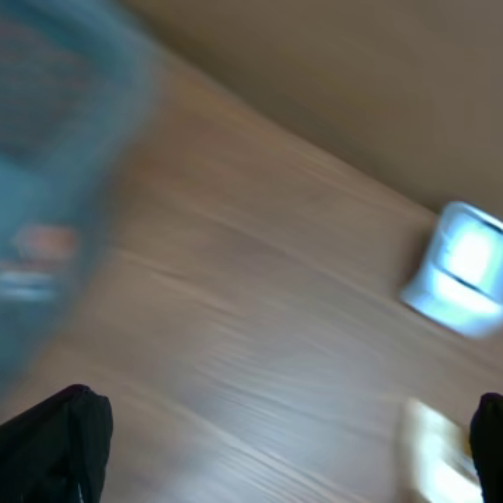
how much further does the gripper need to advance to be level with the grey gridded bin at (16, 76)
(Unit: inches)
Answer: 11.8 inches
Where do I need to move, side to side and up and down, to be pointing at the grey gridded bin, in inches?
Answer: Left 8.2 inches / up 1.7 inches
